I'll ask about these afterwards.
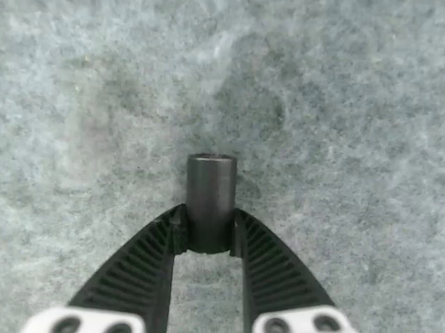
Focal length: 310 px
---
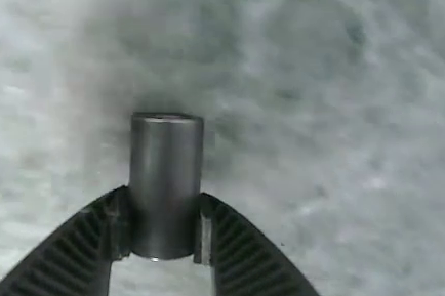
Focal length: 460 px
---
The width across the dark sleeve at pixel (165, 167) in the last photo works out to 1.8 cm.
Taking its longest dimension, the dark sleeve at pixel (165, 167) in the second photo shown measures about 3.6 cm.
